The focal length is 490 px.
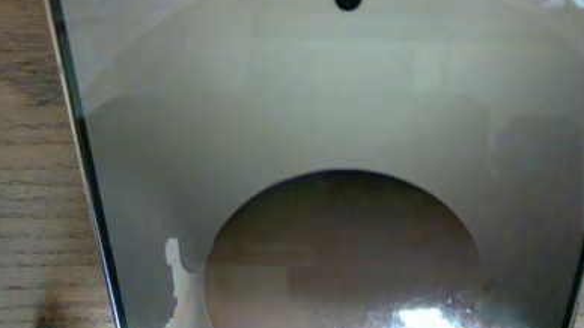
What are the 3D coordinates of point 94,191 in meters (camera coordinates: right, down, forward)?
(-0.032, 0.005, 0.080)

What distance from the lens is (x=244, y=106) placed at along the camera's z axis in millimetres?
73

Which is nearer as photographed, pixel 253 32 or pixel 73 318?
pixel 253 32

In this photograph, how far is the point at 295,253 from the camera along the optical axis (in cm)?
8.3

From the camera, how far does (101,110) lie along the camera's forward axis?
0.075 meters

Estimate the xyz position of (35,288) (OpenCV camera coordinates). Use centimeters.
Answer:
(-4.7, 2.3, 9.1)

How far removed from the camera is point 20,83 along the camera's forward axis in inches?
3.03

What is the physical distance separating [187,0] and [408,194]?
4.4 cm

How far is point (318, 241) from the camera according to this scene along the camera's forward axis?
0.268ft

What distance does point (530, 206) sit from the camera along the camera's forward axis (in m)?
0.078

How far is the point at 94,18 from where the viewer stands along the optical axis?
0.230 ft

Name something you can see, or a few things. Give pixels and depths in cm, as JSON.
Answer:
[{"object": "phone", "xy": [340, 143], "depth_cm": 7.5}]

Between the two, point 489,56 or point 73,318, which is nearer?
point 489,56

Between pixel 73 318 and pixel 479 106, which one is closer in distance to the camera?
pixel 479 106

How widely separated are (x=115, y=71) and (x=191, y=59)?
1.1cm

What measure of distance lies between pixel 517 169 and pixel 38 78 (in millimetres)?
75

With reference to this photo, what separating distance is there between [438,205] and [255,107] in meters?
0.033

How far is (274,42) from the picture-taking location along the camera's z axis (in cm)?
7.0
